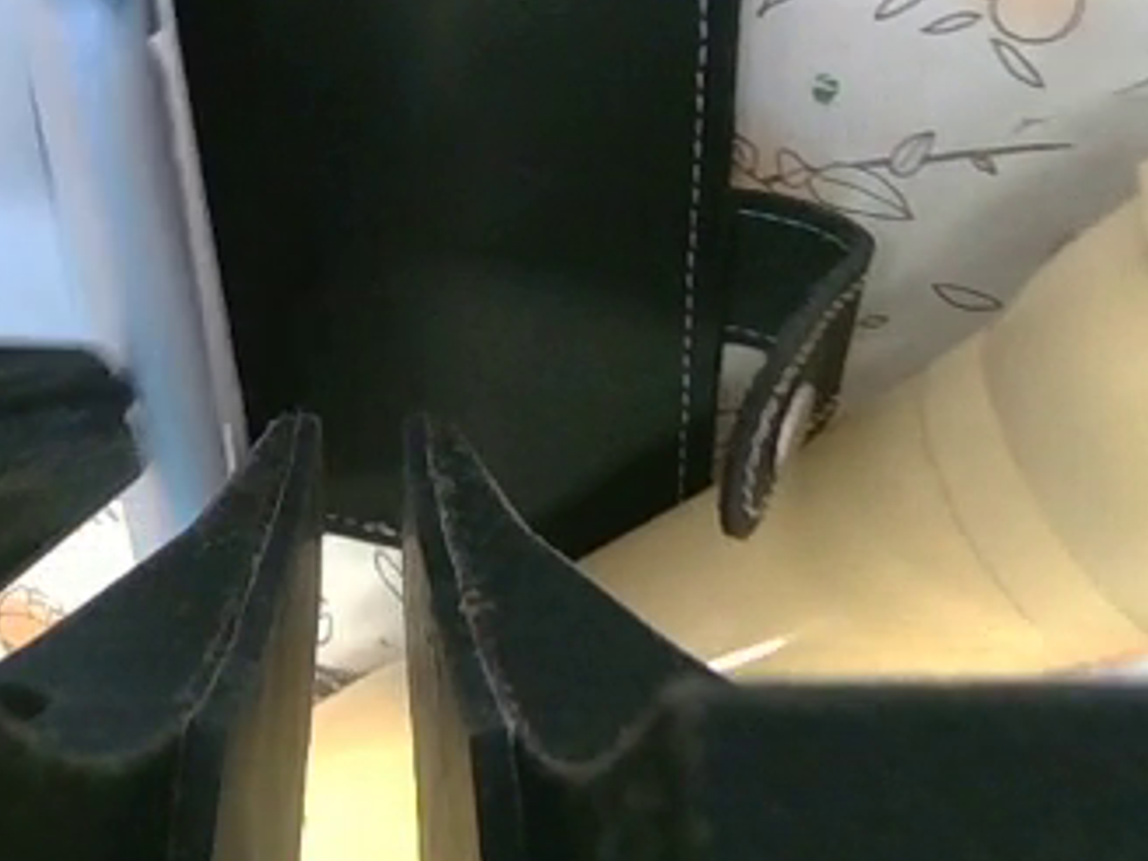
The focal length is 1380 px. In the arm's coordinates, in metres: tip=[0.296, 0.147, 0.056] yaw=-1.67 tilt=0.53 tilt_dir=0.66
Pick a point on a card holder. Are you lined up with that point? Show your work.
Card holder: at (460, 120)
Where the gripper would land: (476, 285)
Error right in the picture: about -0.003 m
Error up in the picture: about 0.023 m
Picture right, in the arm's axes = (cos(yaw), sin(yaw)) = (cos(-1.67), sin(-1.67)) = (-0.099, -0.995)
Picture up, in the arm's axes = (-sin(yaw), cos(yaw)) = (0.995, -0.099)
Move = error right * picture right + error up * picture up = -0.003 * (-0.099, -0.995) + 0.023 * (0.995, -0.099) = (0.023, 0.001) m
Target = tip + move = (0.296, 0.147) + (0.023, 0.001) = (0.319, 0.148) m
Distance to move = sqrt(0.023^2 + 0.001^2) = 0.023 m
Lined up (within 0.02 m)? 0.023 >= 0.02, so no
